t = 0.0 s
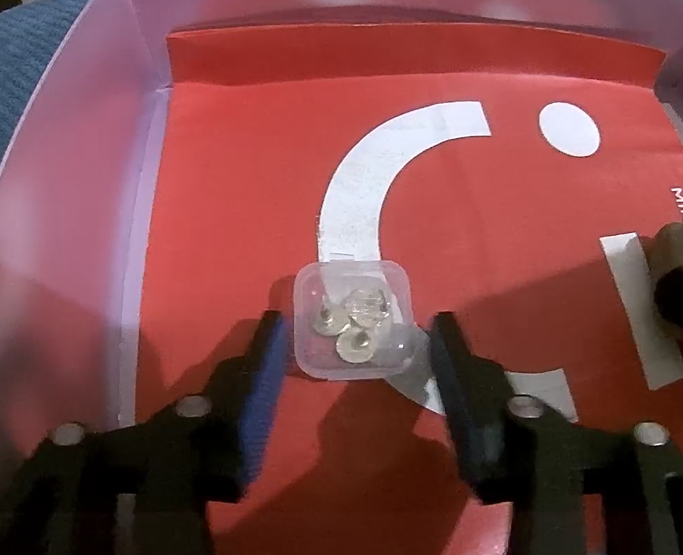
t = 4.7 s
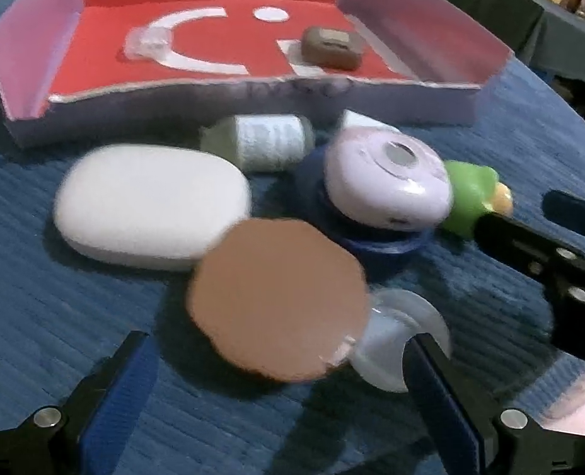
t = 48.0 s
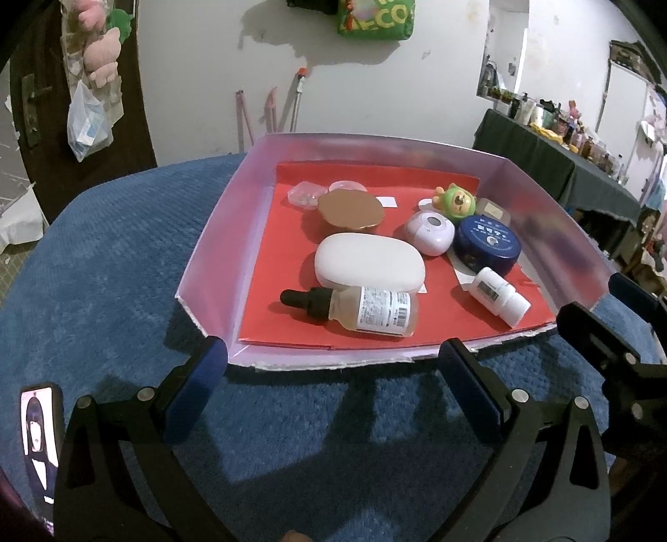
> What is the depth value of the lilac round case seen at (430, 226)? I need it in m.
0.210 m, roughly.
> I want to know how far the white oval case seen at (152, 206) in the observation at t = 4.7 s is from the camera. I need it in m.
Close to 0.140 m.
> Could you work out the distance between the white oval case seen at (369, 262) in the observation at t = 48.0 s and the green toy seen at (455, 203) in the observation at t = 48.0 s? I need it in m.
Somewhere around 0.127 m.
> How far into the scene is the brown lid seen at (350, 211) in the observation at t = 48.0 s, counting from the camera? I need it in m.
Looks like 0.219 m.
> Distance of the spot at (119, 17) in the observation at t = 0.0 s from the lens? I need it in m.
I'd say 0.119 m.
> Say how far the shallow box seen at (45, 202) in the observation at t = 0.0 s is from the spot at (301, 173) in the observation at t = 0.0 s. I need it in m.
Best guess: 0.092 m.
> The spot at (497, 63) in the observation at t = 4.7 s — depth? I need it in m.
Maybe 0.229 m.
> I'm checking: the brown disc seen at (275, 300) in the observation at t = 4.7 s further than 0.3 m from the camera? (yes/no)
No
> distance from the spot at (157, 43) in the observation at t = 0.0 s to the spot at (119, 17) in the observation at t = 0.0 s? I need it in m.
0.029 m
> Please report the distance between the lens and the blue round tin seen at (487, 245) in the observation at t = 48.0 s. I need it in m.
That's 0.190 m.
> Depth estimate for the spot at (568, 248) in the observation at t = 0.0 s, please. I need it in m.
Depth: 0.148 m.
